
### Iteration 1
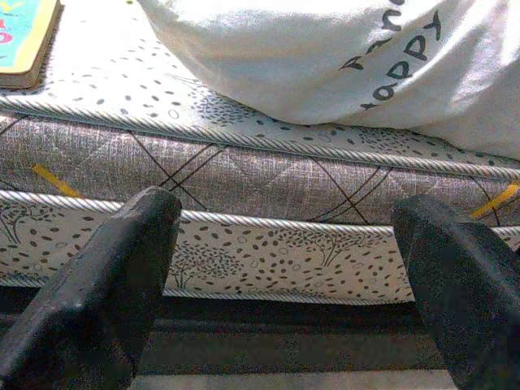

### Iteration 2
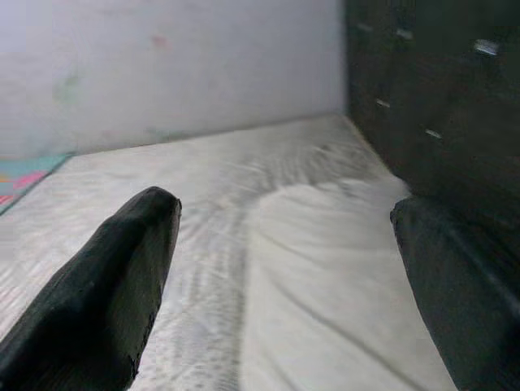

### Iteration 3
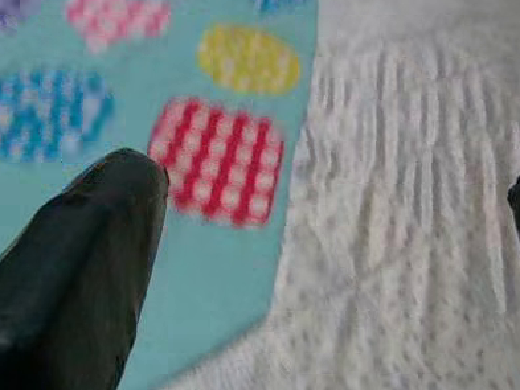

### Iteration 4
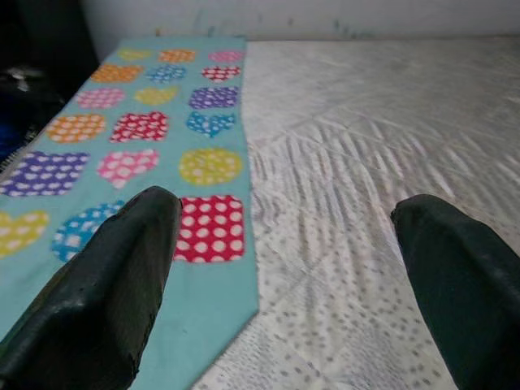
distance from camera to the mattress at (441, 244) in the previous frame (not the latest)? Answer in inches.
21.3 inches
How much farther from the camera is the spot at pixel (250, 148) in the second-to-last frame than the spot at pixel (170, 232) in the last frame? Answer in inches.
18.8 inches
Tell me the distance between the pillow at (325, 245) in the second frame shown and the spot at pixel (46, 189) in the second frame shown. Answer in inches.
45.0 inches
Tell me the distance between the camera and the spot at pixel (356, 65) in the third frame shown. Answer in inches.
27.5 inches
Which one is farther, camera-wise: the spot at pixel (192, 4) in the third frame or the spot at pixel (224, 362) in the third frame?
The spot at pixel (192, 4) in the third frame
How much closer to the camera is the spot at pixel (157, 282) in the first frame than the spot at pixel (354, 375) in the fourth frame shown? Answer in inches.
11.7 inches
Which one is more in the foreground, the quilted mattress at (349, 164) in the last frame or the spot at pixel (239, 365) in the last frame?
The spot at pixel (239, 365) in the last frame
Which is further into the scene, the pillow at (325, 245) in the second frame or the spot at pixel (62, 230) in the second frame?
The spot at pixel (62, 230) in the second frame
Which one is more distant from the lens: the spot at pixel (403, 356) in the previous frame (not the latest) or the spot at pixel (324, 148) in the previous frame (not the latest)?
The spot at pixel (324, 148) in the previous frame (not the latest)
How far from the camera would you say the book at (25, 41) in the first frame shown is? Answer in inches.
10.9 inches
